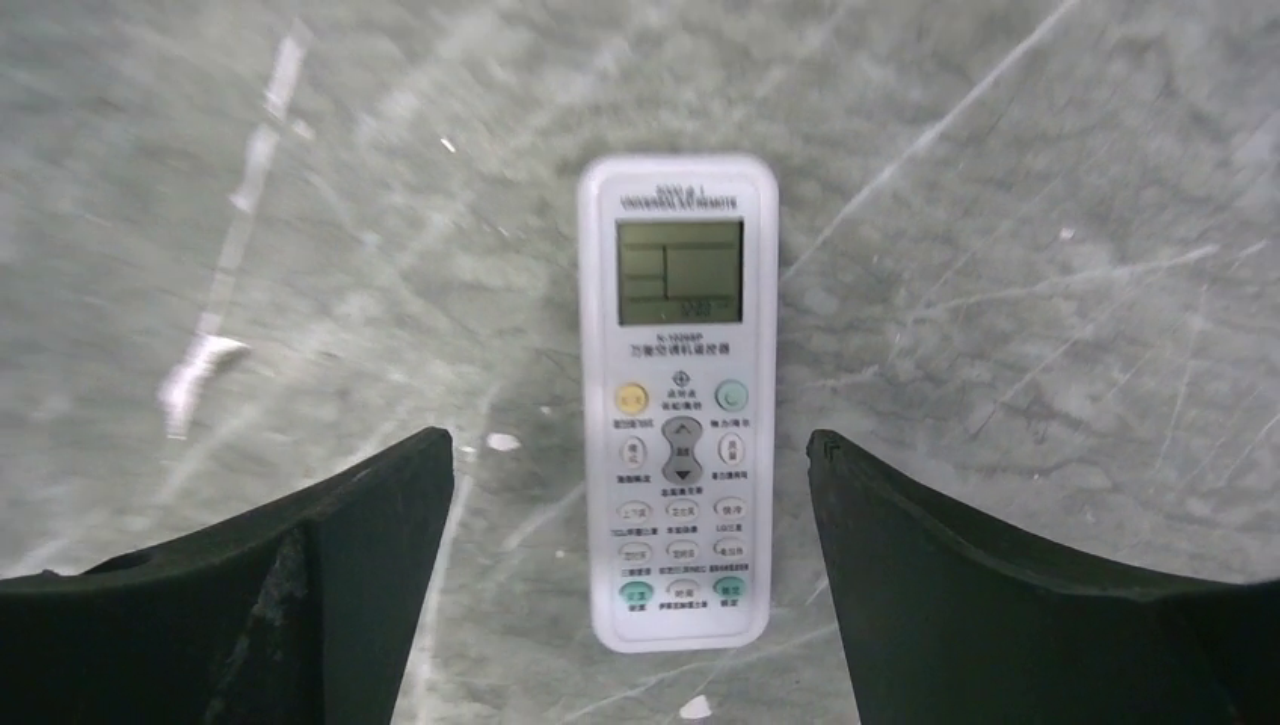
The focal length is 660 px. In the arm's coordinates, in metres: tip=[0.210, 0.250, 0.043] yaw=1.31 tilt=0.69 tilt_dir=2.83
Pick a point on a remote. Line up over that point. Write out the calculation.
Remote: pixel (681, 401)
Spot straight below the gripper: (627, 419)
Offset right in the image ≈ 0.013 m
Offset up in the image ≈ 0.005 m
Image right, in the arm's axes = (cos(yaw), sin(yaw)) = (cos(1.31), sin(1.31)) = (0.258, 0.966)
Image up, in the arm's axes = (-sin(yaw), cos(yaw)) = (-0.966, 0.258)
Move = offset right × image right + offset up × image up = 0.013 × (0.258, 0.966) + 0.005 × (-0.966, 0.258) = (-0.001, 0.014) m
Goal = tip + move = (0.210, 0.250) + (-0.001, 0.014) = (0.209, 0.264) m
Length of the move = √((-0.001)² + 0.014²) = 0.014 m
Already lined up (within 0.02 m)? 0.014 < 0.02, so yes
